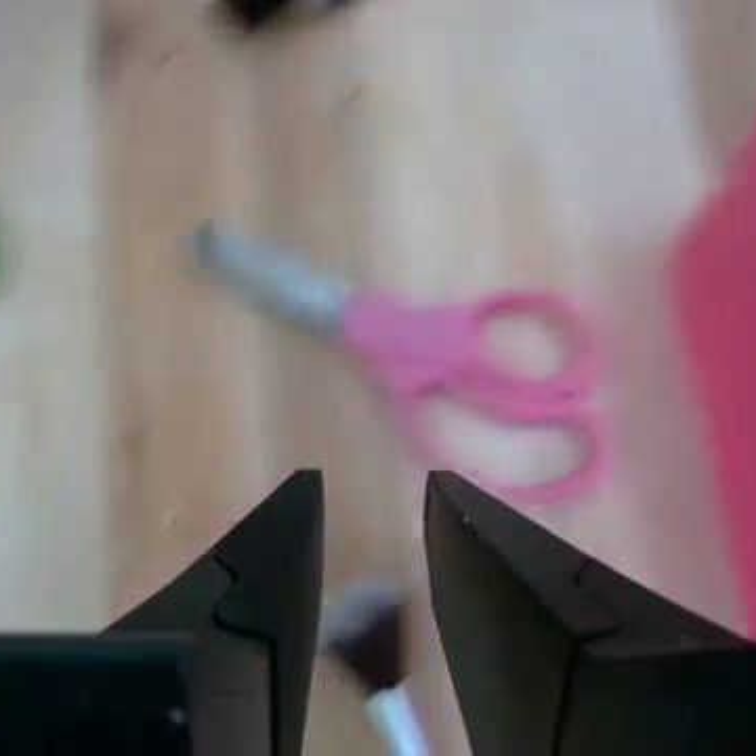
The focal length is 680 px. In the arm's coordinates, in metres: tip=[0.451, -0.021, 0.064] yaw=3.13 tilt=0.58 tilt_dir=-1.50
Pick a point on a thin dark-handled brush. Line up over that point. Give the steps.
Thin dark-handled brush: pixel (364, 618)
Where the gripper would land: (365, 512)
Error right in the image ≈ -0.001 m
Error up in the image ≈ -0.025 m
Image right, in the arm's axes = (cos(yaw), sin(yaw)) = (cos(3.13), sin(3.13)) = (-1.000, 0.012)
Image up, in the arm's axes = (-sin(yaw), cos(yaw)) = (-0.012, -1.000)
Move = error right × image right + error up × image up = -0.001 × (-1.000, 0.012) + (-0.025) × (-0.012, -1.000) = (0.001, 0.025) m
Target = tip + move = (0.451, -0.021) + (0.001, 0.025) = (0.452, 0.004) m
Length of the move = √(0.001² + 0.025²) = 0.025 m
Lined up to begin with (within 0.02 m)? 0.025 ≥ 0.02, so no
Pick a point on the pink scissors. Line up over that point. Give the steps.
Pink scissors: pixel (416, 343)
Where the gripper would land: (365, 512)
Error right in the image ≈ 0.013 m
Error up in the image ≈ 0.044 m
Image right, in the arm's axes = (cos(yaw), sin(yaw)) = (cos(3.13), sin(3.13)) = (-1.000, 0.012)
Image up, in the arm's axes = (-sin(yaw), cos(yaw)) = (-0.012, -1.000)
Move = error right × image right + error up × image up = 0.013 × (-1.000, 0.012) + 0.044 × (-0.012, -1.000) = (-0.014, -0.044) m
Target = tip + move = (0.451, -0.021) + (-0.014, -0.044) = (0.437, -0.065) m
Length of the move = √((-0.014)² + (-0.044)²) = 0.046 m
Lined up to begin with (within 0.02 m)? 0.046 ≥ 0.02, so no
